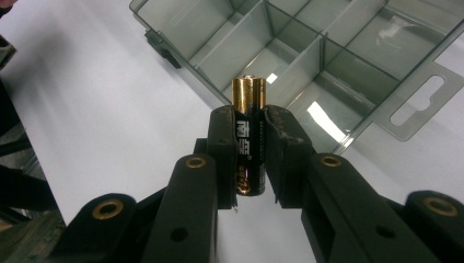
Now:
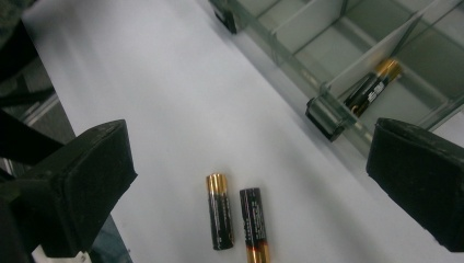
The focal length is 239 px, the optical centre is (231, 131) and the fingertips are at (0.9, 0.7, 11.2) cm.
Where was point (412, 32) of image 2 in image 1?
[325, 48]
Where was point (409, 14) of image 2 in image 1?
[316, 33]
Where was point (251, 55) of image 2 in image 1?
[195, 86]
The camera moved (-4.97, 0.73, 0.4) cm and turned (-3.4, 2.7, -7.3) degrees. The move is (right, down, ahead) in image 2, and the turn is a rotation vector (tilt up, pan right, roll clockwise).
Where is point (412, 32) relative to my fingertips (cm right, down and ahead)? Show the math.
Match in image 1: (325, 48)
Lens distortion: small
Without the rotation = (325, 48) rotated by (3.4, -2.7, 7.3) degrees = (325, 46)
Disparity in x = 325 − 412 = -87 px
Pixels from centre = 325 − 231 = 94 px
Depth = (focal length × move right − pixels from centre × move ahead) / disparity = (239 × (-4.97) − 94 × 0.4) / (-87) = (-1187.83 − 37.6) / (-87) = -1225.43 / (-87) = 14.1 cm
Right of the camera = (x − centre x) × depth / focal length = (412 − 231) × 14.1 / 239 = 10.7 cm
Down from the camera = (y − centre y) × depth / focal length = (32 − 131) × 14.1 / 239 = -5.8 cm
From the fingertips = (right, down, depth) − fingertips = (10.7, -5.8, 14.1) − (0.9, 0.7, 11.2) = (9.8, -6.5, 2.9) cm
Would closing now pinch that exact spot? no
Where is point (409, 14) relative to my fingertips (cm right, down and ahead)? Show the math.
Match in image 1: (316, 33)
Lens distortion: small
Without the rotation = (316, 33) rotated by (3.4, -2.7, 7.3) degrees = (318, 29)
Disparity in x = 318 − 409 = -91 px
Pixels from centre = 318 − 231 = 87 px
Depth = (focal length × move right − pixels from centre × move ahead) / disparity = (239 × (-4.97) − 87 × 0.4) / (-91) = (-1187.83 − 34.8) / (-91) = -1222.63 / (-91) = 13.4 cm
Right of the camera = (x − centre x) × depth / focal length = (409 − 231) × 13.4 / 239 = 10.0 cm
Down from the camera = (y − centre y) × depth / focal length = (14 − 131) × 13.4 / 239 = -6.6 cm
From the fingertips = (right, down, depth) − fingertips = (10.0, -6.6, 13.4) − (0.9, 0.7, 11.2) = (9.1, -7.3, 2.2) cm
Would closing now pinch that exact spot? no
